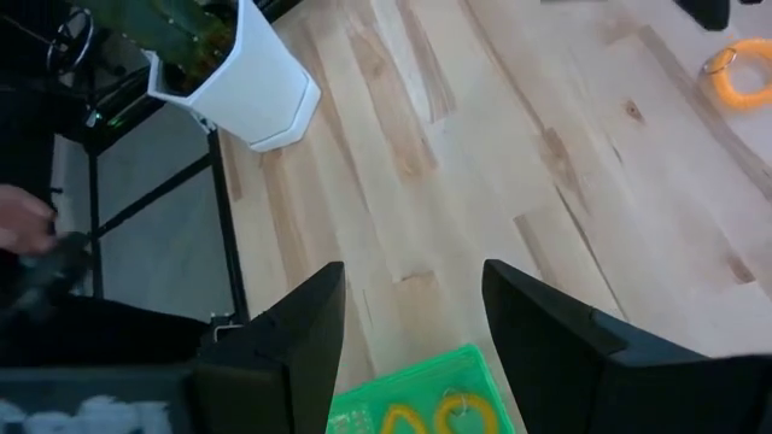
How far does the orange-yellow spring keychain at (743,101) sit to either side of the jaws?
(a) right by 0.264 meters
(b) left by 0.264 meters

a

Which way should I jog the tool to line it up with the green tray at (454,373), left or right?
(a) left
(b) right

b

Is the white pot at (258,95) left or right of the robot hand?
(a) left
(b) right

a

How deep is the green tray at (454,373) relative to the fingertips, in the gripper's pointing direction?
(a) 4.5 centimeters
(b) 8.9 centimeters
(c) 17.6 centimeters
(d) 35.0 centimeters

c

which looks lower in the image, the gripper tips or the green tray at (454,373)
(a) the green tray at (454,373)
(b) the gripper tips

a

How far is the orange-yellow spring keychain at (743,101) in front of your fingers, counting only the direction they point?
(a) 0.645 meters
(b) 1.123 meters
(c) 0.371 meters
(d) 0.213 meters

d

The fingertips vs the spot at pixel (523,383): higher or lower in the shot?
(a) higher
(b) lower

a

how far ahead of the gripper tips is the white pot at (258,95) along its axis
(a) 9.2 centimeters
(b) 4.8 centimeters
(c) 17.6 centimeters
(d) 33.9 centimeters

d

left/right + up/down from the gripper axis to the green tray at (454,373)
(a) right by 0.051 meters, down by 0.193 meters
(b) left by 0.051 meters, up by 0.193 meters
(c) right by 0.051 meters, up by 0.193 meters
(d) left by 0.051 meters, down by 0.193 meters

a

